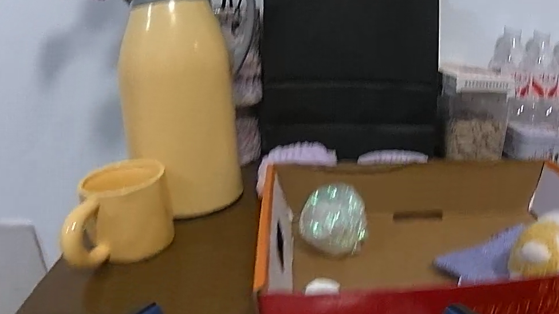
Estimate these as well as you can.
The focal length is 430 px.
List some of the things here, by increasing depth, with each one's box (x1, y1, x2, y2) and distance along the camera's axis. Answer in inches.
blue cloth: [434, 224, 526, 284], 14.3 in
yellow mug: [60, 159, 174, 267], 14.8 in
clear plastic box: [440, 63, 515, 160], 22.5 in
clear plastic bottle: [523, 30, 559, 128], 25.0 in

